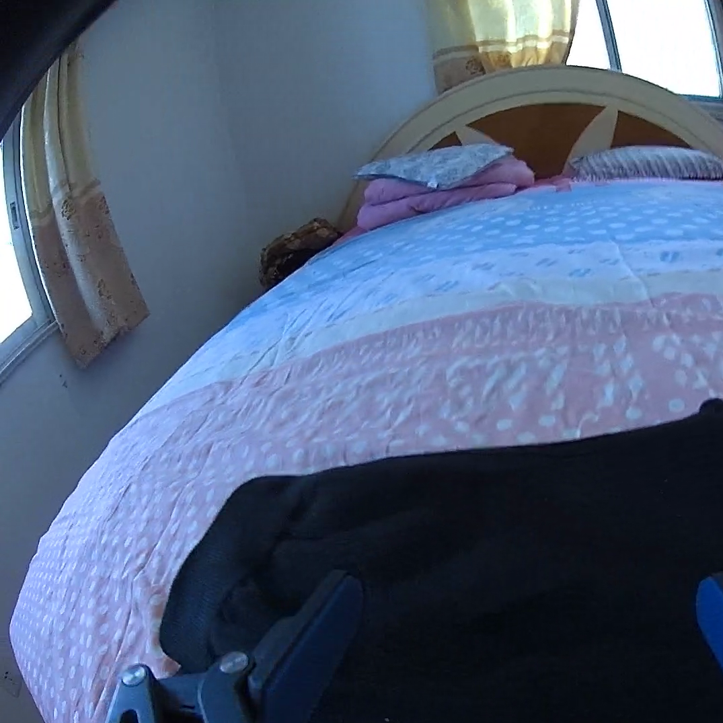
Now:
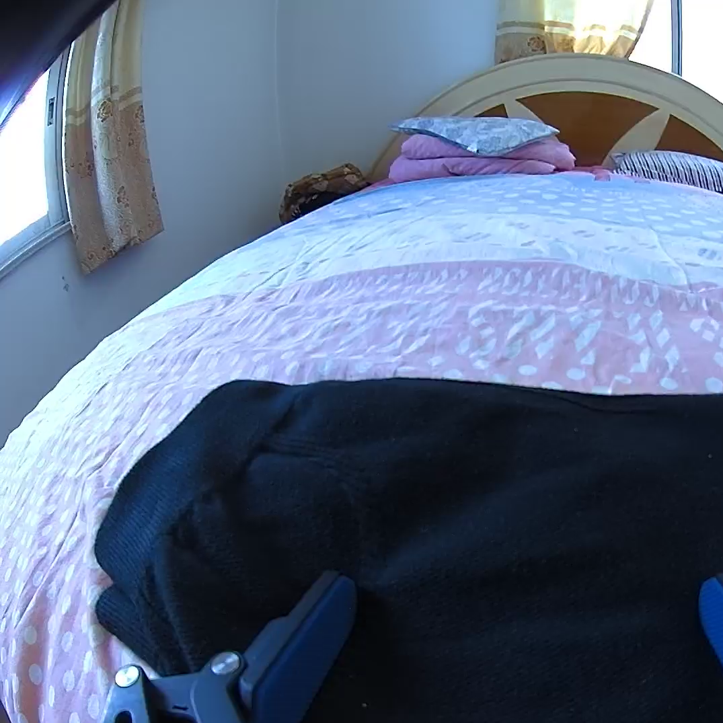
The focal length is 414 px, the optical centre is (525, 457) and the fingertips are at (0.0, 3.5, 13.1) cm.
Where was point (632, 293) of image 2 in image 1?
[595, 322]
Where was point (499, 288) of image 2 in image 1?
[471, 341]
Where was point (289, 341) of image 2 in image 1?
[291, 427]
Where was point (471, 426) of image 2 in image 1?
[455, 495]
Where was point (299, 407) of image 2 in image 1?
[309, 496]
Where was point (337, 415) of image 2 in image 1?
[342, 500]
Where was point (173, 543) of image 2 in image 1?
[220, 622]
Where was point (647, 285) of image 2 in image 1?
[609, 310]
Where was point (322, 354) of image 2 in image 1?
[322, 438]
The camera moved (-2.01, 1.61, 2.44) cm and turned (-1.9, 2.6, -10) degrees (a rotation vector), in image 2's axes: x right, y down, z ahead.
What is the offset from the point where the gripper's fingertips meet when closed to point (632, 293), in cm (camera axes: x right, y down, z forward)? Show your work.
Same point in image 1: (595, 322)
Lens distortion: too large to triangulate
Depth by eye ≈ 28.4 cm
Right of the camera ≈ 8.0 cm
Down from the camera ≈ -12.2 cm
From the fingertips = (right, down, depth) - fingertips = (8.0, -12.2, 28.4) - (0.0, 3.5, 13.1) = (8.0, -15.7, 15.3) cm
Between the fingers? no
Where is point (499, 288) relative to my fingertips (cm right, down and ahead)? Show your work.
Same point in image 1: (471, 341)
Lens distortion: too large to triangulate
Depth by eye ≈ 28.8 cm
Right of the camera ≈ -1.9 cm
Down from the camera ≈ -12.5 cm
From the fingertips = (right, down, depth) - fingertips = (-1.9, -12.5, 28.8) - (0.0, 3.5, 13.1) = (-1.9, -16.0, 15.7) cm
Between the fingers? no
